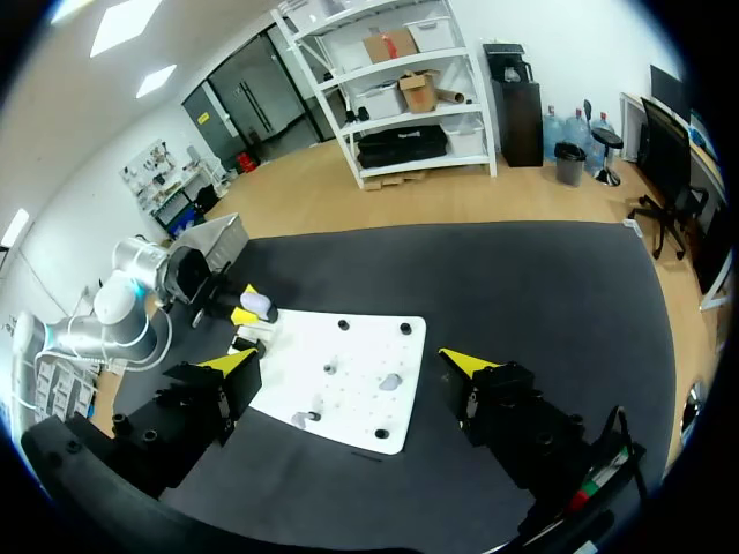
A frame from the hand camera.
**Question:** Camera distance of the spot at (157, 334) (cm)?
**Answer:** about 49.0 centimetres

**Question:** What's the camera's distance to the board at (346, 391) (cm)?
**Answer:** about 24.9 centimetres

**Question:** Which of the spot at (152, 199) and the spot at (223, 424) is the camera farther from?
**Answer:** the spot at (152, 199)

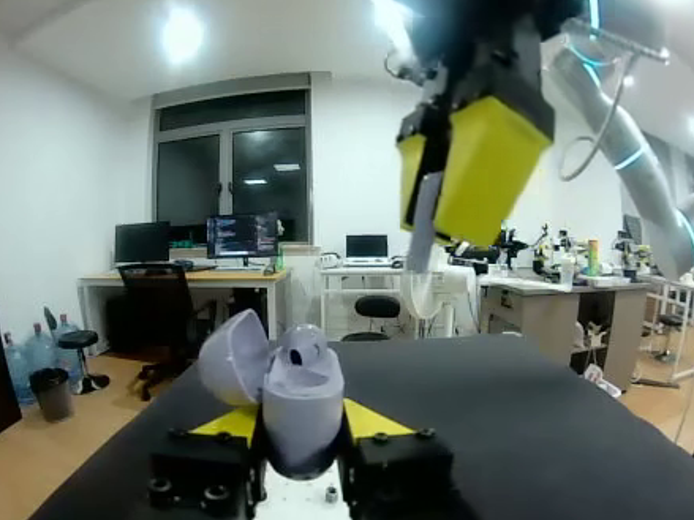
**Question:** Camera distance of the spot at (212, 323) (cm)?
**Answer:** about 204.0 centimetres

**Question:** What's the camera's distance to the spot at (171, 90) (cm)?
**Answer:** about 273.8 centimetres

**Question:** Which of the spot at (424, 60) and the spot at (108, 113) is the camera farther from?
**Answer:** the spot at (108, 113)

